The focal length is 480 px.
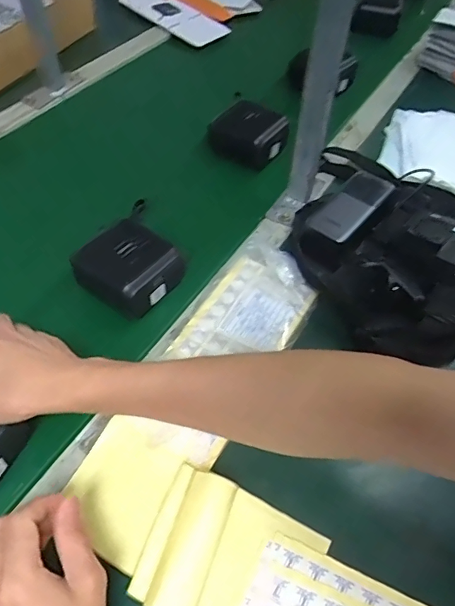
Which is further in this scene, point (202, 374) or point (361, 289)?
point (361, 289)

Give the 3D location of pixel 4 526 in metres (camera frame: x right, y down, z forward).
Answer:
(-0.147, 0.147, 0.322)

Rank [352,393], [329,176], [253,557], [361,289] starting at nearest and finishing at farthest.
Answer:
[352,393] → [253,557] → [361,289] → [329,176]

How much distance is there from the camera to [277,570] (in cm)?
37.0

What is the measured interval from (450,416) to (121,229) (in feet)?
1.179

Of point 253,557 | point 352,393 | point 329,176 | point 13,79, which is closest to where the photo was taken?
point 352,393

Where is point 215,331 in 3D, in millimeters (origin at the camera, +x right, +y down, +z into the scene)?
(-12, 28, 486)

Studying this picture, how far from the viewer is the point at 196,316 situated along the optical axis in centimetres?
49.6

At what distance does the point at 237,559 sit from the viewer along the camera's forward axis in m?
0.378

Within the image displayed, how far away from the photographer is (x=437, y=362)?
1.626 ft

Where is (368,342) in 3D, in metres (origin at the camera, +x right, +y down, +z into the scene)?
(0.147, 0.041, 0.501)

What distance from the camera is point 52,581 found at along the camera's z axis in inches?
11.84

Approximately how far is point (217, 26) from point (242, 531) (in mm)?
900

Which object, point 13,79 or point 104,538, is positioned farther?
point 13,79

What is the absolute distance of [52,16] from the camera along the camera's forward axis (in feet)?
2.864

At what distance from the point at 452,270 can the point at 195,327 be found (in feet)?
0.925

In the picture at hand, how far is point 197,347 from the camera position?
1.555ft

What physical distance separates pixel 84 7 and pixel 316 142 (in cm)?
57.6

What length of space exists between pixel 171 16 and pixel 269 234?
24.63 inches

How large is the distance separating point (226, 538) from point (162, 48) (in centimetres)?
83.7

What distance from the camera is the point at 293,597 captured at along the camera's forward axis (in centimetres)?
36.0

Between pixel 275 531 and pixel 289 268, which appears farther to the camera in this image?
pixel 289 268

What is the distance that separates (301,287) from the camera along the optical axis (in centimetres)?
52.7
